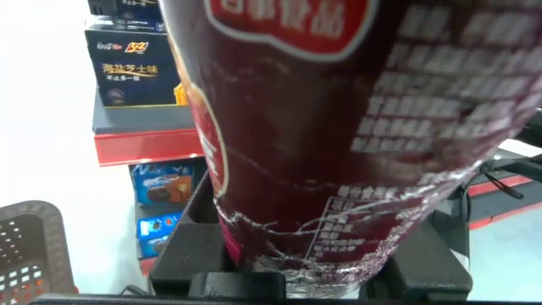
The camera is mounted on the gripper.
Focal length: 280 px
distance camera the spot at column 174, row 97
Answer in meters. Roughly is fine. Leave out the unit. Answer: 0.37
